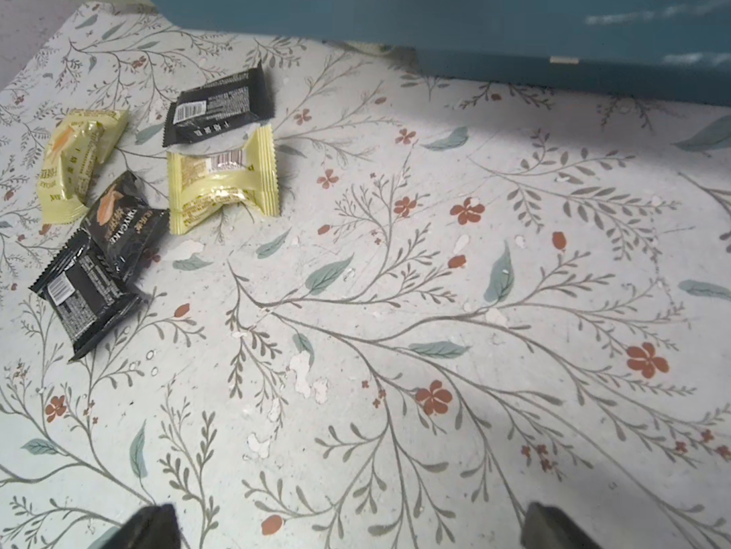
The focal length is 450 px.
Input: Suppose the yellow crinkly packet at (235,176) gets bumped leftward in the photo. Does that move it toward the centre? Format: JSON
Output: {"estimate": "no"}
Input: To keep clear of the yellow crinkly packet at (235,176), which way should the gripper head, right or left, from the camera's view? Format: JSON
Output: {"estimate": "right"}
